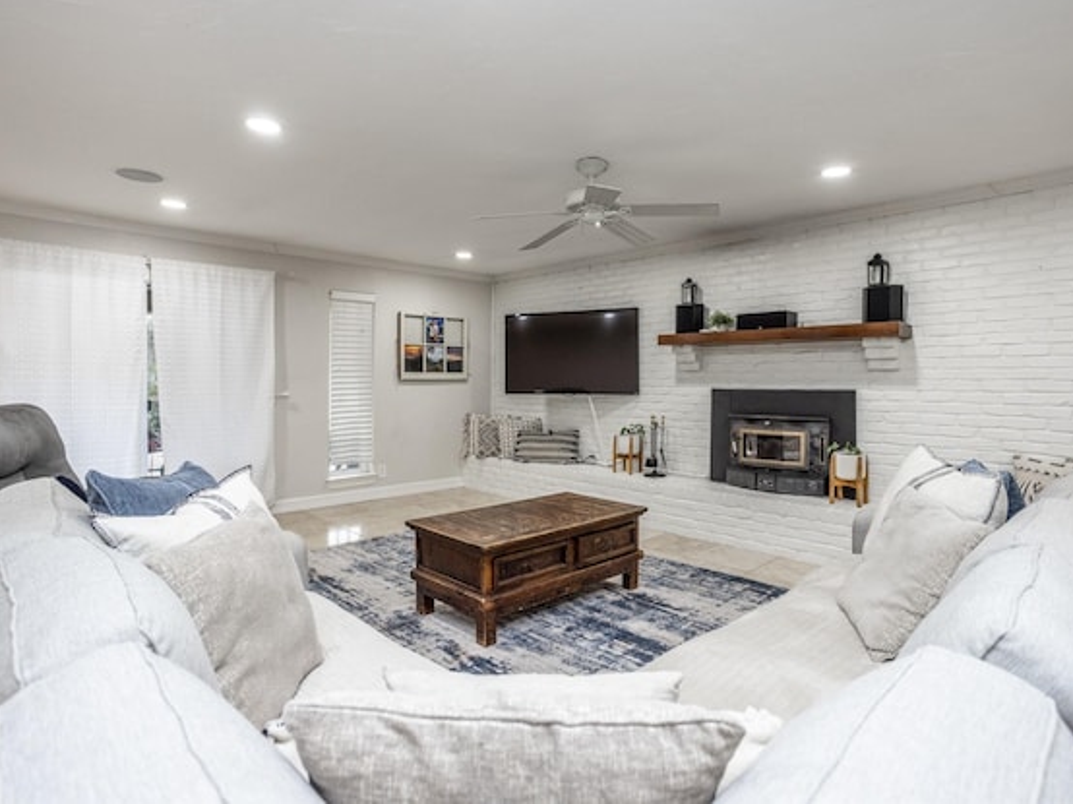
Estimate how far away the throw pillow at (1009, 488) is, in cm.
201.0
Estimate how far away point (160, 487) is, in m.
1.740
